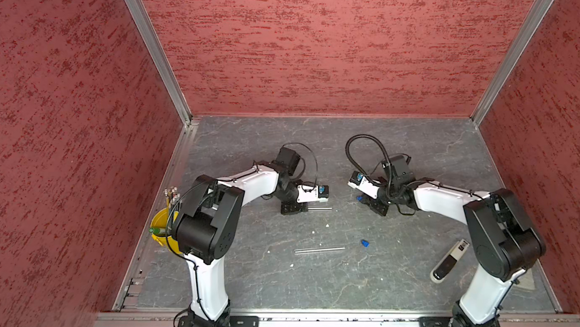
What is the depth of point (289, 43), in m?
0.996
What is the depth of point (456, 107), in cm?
123.2
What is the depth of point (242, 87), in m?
1.146
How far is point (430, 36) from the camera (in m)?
0.980
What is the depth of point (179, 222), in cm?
52.8
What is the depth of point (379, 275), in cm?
84.9
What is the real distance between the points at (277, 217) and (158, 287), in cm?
37.0
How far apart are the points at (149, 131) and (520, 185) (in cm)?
125.3
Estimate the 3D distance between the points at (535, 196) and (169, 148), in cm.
126.2
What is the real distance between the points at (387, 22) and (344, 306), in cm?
82.9
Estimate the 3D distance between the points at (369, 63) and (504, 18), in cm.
42.9
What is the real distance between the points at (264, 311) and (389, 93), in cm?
84.3
